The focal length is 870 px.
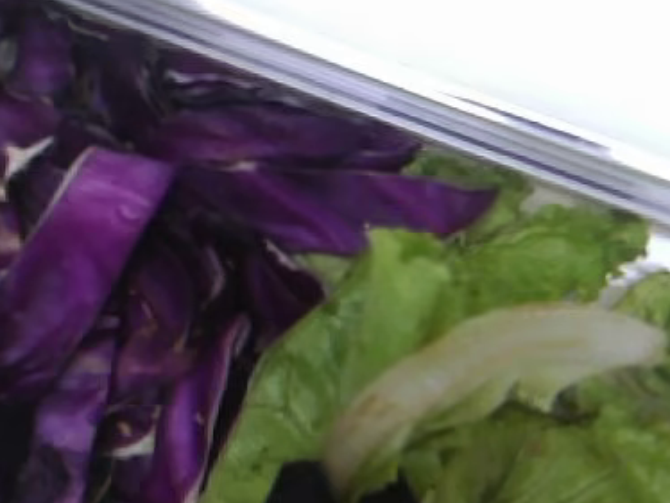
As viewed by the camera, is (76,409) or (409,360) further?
(76,409)

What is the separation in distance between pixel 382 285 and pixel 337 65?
56mm

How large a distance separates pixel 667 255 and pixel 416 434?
0.075 meters

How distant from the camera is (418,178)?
0.162 metres

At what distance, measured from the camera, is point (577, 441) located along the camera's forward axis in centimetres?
15.8

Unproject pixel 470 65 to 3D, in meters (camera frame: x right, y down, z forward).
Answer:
(0.026, -0.036, 0.171)

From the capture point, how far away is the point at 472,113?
0.154 m

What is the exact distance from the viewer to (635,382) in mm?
158

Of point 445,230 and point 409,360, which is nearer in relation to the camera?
point 409,360

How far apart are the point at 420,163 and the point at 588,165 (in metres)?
0.030

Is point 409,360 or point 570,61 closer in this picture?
point 409,360

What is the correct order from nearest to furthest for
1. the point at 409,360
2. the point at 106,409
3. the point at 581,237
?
the point at 409,360 → the point at 581,237 → the point at 106,409

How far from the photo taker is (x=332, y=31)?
0.175 metres

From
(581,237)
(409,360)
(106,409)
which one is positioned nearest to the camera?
(409,360)

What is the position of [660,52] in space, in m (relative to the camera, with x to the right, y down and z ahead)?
(0.060, -0.037, 0.163)

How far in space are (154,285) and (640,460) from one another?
0.316 ft

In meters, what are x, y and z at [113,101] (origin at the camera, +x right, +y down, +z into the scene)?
(-0.042, -0.029, 0.169)

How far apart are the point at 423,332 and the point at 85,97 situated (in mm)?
94

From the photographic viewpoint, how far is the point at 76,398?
0.580 ft

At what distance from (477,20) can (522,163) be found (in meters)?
0.031

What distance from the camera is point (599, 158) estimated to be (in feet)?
0.493

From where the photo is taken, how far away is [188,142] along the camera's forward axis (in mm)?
162

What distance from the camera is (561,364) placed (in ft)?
0.406
